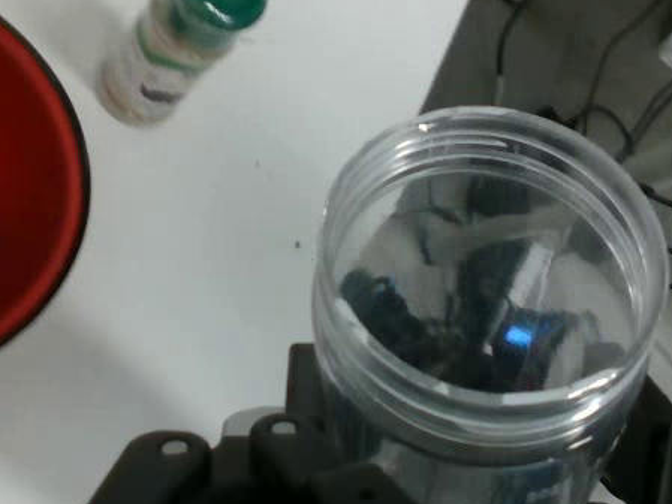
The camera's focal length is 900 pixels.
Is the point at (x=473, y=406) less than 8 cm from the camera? Nope
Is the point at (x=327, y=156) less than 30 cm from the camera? Nope
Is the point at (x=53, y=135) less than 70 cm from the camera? Yep
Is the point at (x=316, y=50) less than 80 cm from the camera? Yep
